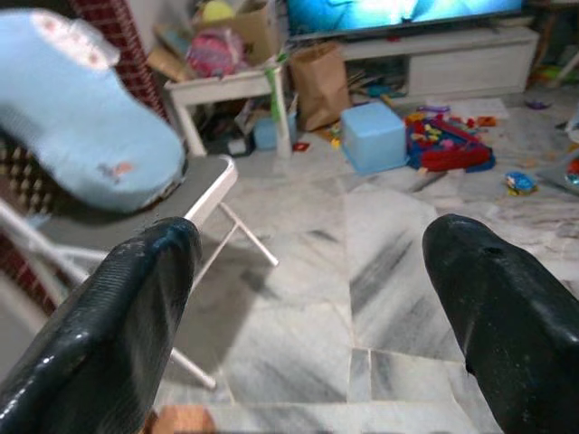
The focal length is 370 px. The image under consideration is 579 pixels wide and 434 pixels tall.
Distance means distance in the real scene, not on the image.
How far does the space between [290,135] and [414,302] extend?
976 mm

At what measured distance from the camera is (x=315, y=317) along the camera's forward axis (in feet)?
3.256

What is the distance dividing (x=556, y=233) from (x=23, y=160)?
56.44 inches

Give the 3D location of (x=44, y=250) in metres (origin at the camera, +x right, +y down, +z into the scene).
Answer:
(-0.517, 0.068, 0.760)

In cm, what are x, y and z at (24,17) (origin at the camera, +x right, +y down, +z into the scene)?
(-54.6, -40.7, 74.6)

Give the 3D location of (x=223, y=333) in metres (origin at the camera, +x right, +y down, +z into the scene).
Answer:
(-0.192, 0.318, 1.007)

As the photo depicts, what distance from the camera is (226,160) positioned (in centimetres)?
90.9

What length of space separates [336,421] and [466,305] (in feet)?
2.733

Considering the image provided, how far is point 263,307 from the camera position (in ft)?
3.438

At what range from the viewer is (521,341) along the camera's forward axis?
63 millimetres

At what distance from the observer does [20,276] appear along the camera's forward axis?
34.04 inches

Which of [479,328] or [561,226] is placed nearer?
[479,328]

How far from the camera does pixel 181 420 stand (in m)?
0.660

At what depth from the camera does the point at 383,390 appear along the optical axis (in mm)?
829

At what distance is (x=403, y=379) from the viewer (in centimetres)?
83.9

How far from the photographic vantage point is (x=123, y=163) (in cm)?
75.9

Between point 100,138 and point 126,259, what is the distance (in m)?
0.791

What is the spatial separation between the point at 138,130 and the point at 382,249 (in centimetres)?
76.2

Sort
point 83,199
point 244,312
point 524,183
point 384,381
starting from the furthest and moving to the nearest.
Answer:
point 524,183 > point 244,312 > point 384,381 > point 83,199

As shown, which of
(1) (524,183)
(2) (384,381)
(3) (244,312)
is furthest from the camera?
(1) (524,183)

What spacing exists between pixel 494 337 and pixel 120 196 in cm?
77.4

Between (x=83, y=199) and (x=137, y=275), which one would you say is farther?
(x=83, y=199)

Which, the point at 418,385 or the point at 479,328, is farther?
the point at 418,385
